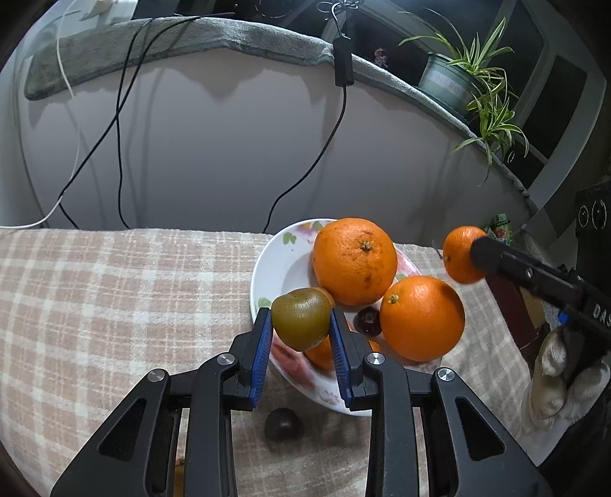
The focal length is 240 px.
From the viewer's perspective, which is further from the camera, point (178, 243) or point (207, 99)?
point (207, 99)

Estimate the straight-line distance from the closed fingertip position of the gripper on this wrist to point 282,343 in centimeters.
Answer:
2.5

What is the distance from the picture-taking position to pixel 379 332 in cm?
17.5

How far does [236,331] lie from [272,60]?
0.935 ft

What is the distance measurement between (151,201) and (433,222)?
0.624 m

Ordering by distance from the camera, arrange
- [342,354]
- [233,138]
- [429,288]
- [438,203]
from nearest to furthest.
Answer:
[342,354] < [429,288] < [233,138] < [438,203]

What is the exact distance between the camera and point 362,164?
359 millimetres

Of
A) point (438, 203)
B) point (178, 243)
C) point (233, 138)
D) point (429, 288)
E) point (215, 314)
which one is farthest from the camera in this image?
point (438, 203)

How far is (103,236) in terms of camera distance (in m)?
0.157

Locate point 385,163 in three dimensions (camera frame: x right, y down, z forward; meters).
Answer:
(0.144, -0.156, 0.366)

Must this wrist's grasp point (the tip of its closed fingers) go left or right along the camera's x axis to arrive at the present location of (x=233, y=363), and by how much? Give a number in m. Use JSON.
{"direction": "left", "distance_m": 0.024}

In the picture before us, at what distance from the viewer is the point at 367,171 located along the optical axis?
1.230ft

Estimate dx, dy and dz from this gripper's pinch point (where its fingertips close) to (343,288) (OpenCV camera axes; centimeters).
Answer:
(3.1, -1.0, 3.8)

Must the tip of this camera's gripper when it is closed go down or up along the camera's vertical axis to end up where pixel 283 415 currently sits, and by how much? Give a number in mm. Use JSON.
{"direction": "down", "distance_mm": 63}

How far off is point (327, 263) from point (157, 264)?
0.454 ft

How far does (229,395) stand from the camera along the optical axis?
0.064 meters

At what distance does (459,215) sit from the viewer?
1.781 ft

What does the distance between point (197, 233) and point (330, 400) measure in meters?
0.181

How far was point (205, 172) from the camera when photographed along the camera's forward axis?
0.306 meters

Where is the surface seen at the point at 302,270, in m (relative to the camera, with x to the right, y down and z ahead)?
(0.001, 0.013, 0.199)

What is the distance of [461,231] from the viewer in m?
0.118

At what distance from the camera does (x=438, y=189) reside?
44.4cm

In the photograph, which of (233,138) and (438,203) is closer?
(233,138)

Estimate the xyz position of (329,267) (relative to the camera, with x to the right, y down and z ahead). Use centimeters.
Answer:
(2.0, 0.9, 17.0)

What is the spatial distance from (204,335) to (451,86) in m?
0.550

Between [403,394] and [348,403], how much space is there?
0.019m
